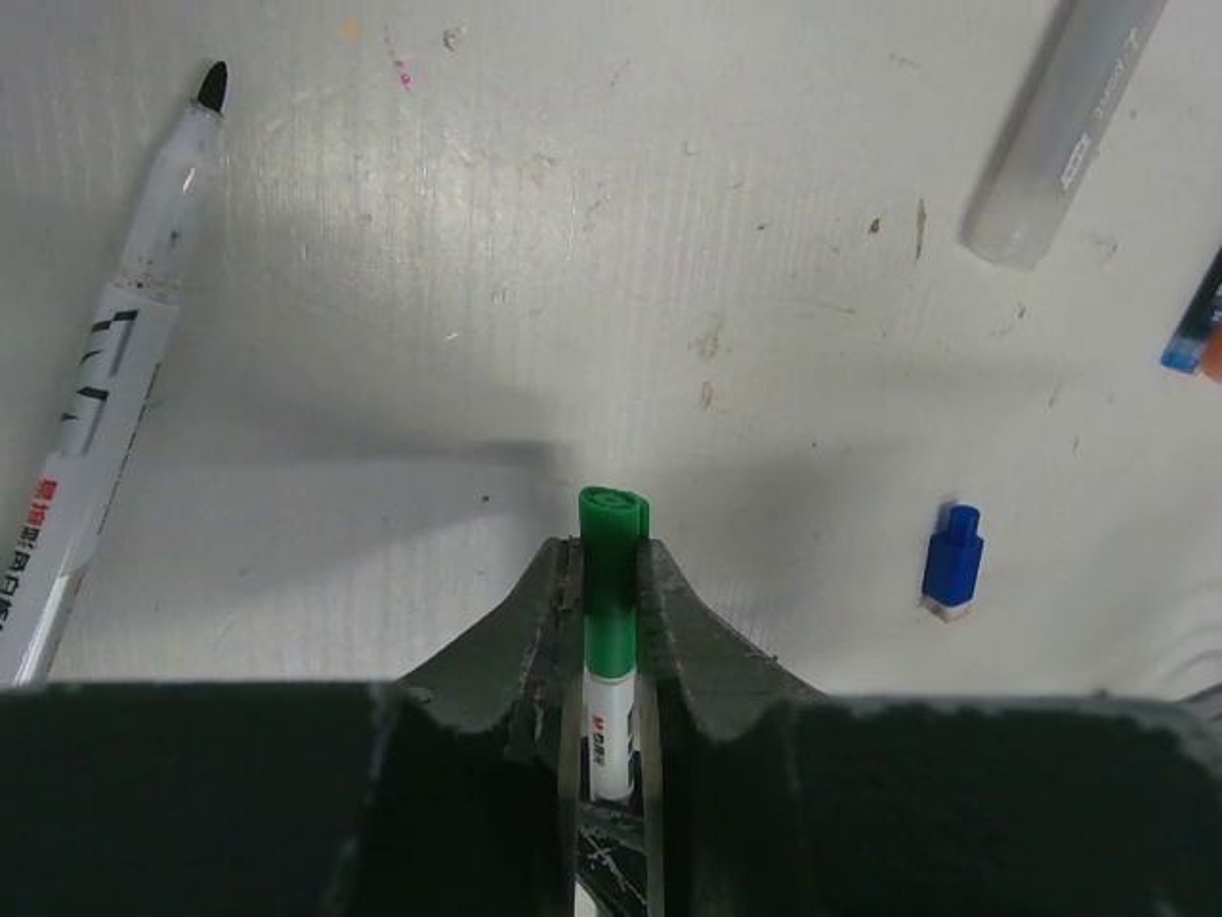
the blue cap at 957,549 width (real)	16 mm
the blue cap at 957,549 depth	239 mm
